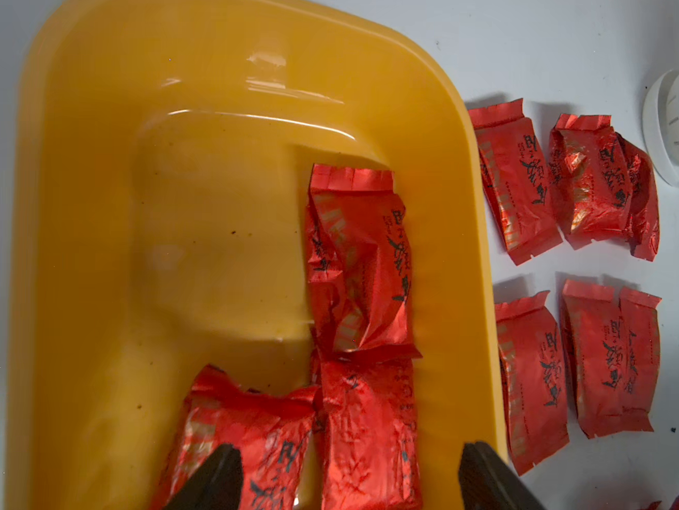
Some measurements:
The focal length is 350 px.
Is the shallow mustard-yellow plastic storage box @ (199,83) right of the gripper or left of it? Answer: Left
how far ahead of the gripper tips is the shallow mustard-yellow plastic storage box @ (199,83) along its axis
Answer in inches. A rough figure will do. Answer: About 4 in
